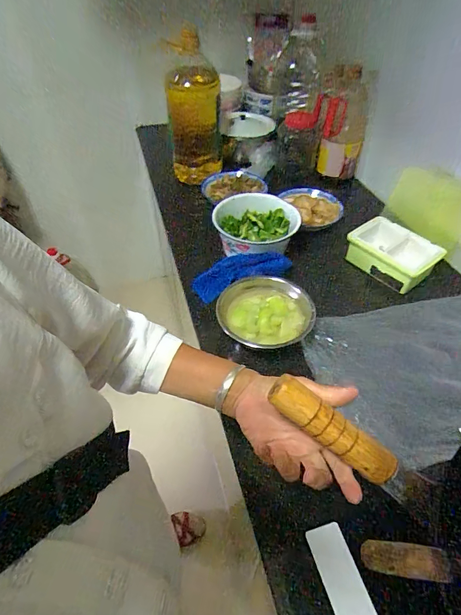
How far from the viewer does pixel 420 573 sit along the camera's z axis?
411mm

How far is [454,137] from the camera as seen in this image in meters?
0.881

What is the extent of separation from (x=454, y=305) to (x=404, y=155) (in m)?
0.516

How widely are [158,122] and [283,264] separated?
64.2 centimetres

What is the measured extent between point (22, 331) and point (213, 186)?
893 mm

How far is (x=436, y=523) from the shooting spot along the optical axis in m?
0.417

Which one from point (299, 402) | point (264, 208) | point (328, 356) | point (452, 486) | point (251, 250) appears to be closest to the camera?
point (299, 402)

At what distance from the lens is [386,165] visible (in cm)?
105.4

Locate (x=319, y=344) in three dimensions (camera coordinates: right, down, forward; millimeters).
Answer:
(162, 67, 652)

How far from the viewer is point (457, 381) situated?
1.984ft

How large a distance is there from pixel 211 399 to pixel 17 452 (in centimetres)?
23.7

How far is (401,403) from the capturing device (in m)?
0.575

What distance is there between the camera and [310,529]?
0.451m

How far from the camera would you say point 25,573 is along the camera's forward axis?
187mm

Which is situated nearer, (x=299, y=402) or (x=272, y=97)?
(x=299, y=402)

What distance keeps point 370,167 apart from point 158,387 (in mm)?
997

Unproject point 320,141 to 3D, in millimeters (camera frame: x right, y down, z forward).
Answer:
(264, -485, 1049)

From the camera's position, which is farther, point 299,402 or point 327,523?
point 327,523

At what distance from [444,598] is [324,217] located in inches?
29.12

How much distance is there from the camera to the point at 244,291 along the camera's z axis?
2.289 feet

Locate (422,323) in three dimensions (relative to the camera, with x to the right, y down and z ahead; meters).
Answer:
(0.361, 0.031, 0.670)

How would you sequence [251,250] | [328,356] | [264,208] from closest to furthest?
1. [328,356]
2. [251,250]
3. [264,208]

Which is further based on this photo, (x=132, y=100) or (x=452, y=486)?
(x=132, y=100)
